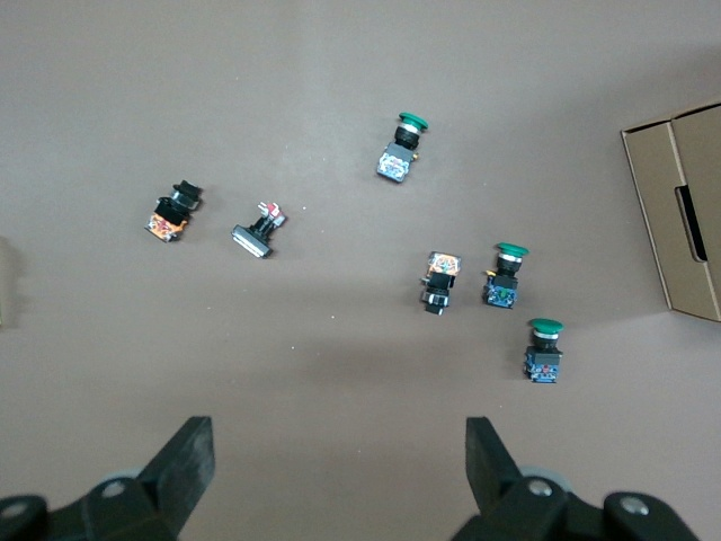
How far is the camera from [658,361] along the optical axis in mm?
575

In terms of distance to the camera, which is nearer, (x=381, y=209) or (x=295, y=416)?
(x=381, y=209)

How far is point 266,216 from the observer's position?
0.54 metres

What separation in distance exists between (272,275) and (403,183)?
0.20m

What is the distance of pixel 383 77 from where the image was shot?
52.9 cm

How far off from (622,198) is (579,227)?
0.06m

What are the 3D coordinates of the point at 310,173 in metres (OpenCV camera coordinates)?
(-0.066, -0.124, 0.544)

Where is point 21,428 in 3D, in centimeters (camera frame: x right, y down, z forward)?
(-46.7, 21.4, 59.1)

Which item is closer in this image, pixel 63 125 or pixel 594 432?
pixel 63 125

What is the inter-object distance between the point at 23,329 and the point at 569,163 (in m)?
0.74

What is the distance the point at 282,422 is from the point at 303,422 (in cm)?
2.9

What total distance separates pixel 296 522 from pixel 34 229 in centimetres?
52.5

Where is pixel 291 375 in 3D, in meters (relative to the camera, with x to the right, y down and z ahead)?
(-0.096, 0.138, 0.579)

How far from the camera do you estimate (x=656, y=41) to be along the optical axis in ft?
1.72

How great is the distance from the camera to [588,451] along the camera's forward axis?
59.2 centimetres

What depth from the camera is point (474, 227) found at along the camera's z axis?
0.55 meters

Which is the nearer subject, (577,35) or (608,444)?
(577,35)

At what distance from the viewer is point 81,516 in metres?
0.10

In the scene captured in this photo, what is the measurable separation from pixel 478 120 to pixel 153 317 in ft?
1.59

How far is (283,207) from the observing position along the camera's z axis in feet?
1.80

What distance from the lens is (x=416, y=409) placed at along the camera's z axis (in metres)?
0.58
